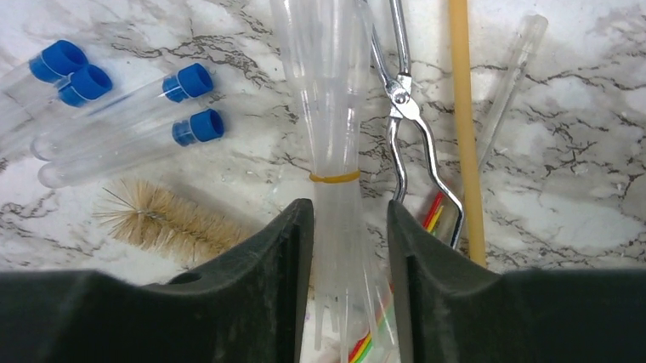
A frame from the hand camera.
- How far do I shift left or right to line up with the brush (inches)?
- 3.3 inches to the left or so.
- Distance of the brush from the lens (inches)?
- Roughly 6.3 inches.
